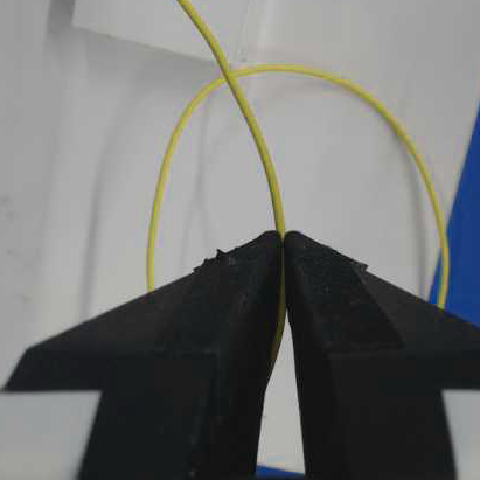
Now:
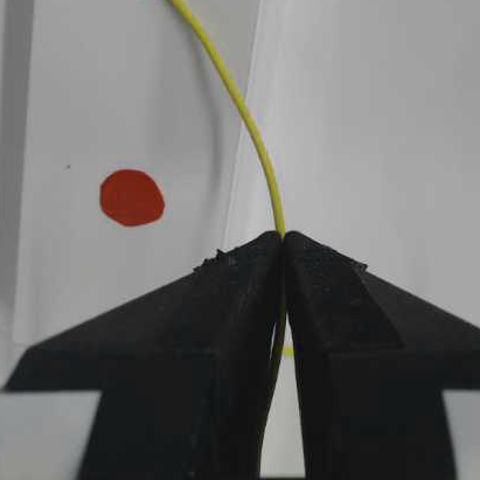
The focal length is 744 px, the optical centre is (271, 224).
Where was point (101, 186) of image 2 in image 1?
out of view
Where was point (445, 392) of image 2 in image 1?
on the gripper
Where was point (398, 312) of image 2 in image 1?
on the gripper
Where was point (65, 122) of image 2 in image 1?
out of view
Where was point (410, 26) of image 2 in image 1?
out of view
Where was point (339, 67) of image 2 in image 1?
out of view
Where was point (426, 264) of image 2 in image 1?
[413, 18]
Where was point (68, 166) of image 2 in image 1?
out of view
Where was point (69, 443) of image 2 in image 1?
on the gripper
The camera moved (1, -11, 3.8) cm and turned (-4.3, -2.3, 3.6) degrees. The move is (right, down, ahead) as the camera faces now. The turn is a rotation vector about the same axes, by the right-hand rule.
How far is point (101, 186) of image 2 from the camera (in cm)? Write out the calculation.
In image 1: out of view, so can't triangulate
Estimated depth ≈ 18.8 cm
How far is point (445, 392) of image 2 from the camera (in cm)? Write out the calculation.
In image 1: it moves with the camera, so can't triangulate
Estimated depth ≈ 7.0 cm
